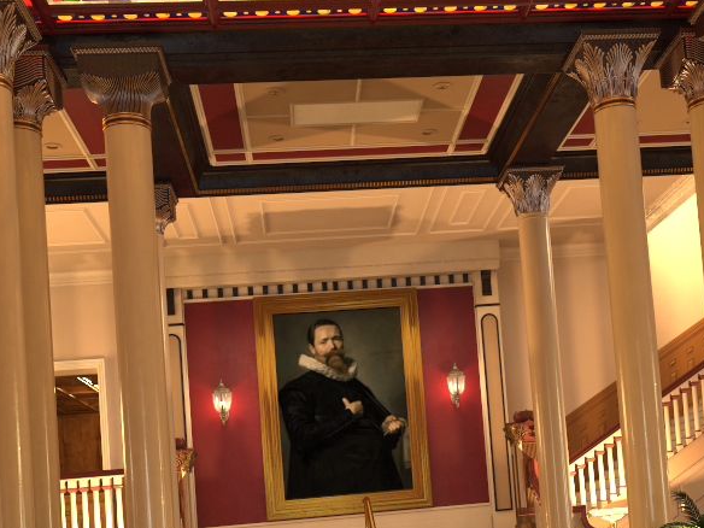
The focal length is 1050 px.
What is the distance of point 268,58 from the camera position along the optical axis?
903 cm

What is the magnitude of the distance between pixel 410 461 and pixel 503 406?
1680 millimetres

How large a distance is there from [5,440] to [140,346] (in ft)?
4.43

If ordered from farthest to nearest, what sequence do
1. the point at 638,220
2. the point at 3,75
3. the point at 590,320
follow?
the point at 590,320 → the point at 638,220 → the point at 3,75

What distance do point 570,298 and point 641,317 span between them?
8.73m

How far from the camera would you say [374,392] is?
53.3 feet

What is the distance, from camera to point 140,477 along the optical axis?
7.90m

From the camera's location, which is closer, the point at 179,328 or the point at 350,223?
the point at 350,223

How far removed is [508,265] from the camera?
17.1 metres

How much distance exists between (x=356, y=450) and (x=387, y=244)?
3.19 metres

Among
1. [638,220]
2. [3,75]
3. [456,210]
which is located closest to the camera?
[3,75]

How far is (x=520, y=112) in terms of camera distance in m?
11.0

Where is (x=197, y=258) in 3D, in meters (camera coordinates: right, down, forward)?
(-2.31, -0.04, 16.26)

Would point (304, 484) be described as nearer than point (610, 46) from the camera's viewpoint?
No

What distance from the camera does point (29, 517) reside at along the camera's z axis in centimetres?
711

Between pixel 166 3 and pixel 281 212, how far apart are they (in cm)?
602

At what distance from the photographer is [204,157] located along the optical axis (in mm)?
11813

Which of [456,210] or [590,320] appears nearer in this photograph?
[456,210]

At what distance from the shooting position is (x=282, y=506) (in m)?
15.7

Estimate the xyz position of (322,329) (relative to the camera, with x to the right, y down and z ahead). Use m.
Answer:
(-0.45, 1.03, 16.46)

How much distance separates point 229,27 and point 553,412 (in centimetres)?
530

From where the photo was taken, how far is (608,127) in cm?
879

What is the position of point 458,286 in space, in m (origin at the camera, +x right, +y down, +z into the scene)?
(1.69, 0.36, 16.72)
